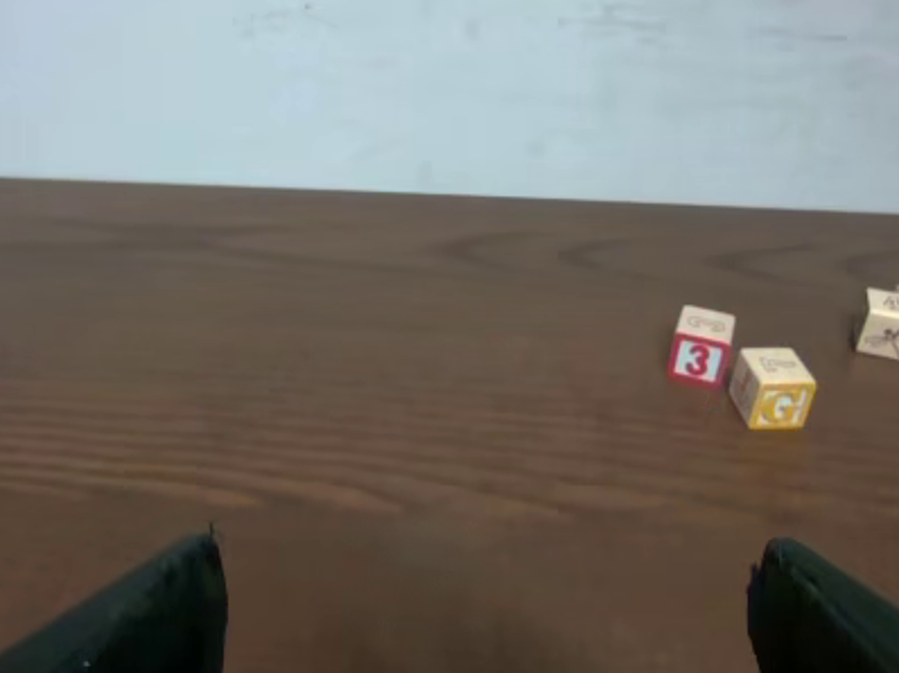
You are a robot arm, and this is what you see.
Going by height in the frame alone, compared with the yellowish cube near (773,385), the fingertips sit lower.
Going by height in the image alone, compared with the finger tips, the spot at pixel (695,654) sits lower.
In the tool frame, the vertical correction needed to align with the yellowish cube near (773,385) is 12 centimeters down.
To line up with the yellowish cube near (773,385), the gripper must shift right.
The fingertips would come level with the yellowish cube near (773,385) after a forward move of 24 centimeters.
